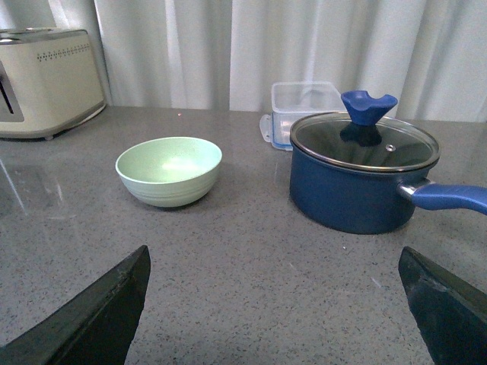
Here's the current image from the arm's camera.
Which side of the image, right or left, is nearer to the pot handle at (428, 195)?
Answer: right
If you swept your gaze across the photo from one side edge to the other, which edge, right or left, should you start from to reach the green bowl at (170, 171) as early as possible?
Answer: left
